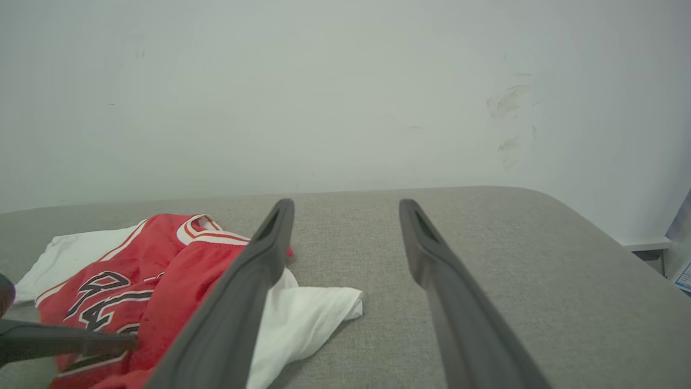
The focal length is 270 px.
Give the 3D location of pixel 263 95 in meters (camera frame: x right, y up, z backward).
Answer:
(-0.166, 0.200, -0.548)

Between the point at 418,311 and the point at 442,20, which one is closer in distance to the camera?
the point at 418,311

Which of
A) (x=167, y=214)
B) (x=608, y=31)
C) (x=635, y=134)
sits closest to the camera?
(x=167, y=214)

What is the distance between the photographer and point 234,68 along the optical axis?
52.6cm

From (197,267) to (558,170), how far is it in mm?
740

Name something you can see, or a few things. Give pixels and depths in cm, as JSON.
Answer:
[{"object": "garment", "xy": [157, 254], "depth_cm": 27.0}]

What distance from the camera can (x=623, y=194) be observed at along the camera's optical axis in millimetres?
622

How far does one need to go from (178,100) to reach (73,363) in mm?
529

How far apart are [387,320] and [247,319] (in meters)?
0.186

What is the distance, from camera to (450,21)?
48.1 cm

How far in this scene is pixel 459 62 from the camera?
0.511m

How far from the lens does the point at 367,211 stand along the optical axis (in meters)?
0.386

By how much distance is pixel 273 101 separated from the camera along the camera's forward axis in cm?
55.3

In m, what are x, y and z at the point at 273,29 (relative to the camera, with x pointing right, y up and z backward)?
(-0.132, 0.306, -0.495)

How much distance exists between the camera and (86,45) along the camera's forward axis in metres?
0.511

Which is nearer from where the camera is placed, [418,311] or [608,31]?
[418,311]

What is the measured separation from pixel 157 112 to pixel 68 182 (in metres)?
0.353

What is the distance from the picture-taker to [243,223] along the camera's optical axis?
1.213 ft
